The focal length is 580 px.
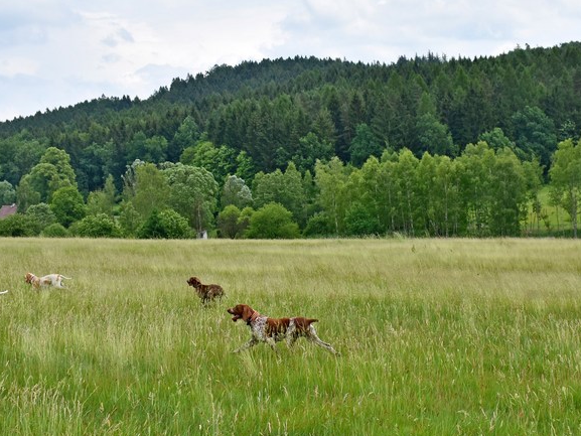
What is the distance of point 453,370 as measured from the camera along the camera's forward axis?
618cm

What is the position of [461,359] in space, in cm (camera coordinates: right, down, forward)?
(198, 164, 658)

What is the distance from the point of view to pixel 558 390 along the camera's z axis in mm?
5373

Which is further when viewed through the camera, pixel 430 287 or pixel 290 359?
pixel 430 287

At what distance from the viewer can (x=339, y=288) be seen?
1307 cm

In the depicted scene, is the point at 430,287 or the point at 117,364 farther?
the point at 430,287

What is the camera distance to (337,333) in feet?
27.1

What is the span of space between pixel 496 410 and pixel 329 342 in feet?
10.3

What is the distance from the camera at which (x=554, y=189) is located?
68.0 m

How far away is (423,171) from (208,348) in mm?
64877

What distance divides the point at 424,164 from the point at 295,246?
3909 cm

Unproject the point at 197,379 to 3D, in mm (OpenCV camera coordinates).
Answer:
(-898, 1578, 5699)

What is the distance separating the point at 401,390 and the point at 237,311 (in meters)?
2.56

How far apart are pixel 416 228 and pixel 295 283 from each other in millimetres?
60435

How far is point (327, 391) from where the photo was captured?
5556 mm

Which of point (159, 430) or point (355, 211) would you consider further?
point (355, 211)

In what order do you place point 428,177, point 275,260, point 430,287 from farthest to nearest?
point 428,177, point 275,260, point 430,287

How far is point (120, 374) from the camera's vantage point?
608 centimetres

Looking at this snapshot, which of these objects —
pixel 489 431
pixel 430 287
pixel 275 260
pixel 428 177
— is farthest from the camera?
pixel 428 177

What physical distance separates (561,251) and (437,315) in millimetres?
16241

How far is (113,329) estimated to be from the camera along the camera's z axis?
7.84m

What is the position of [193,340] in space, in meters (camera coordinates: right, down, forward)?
(-1.22, 1.57, 7.43)

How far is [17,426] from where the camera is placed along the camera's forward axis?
4278 millimetres
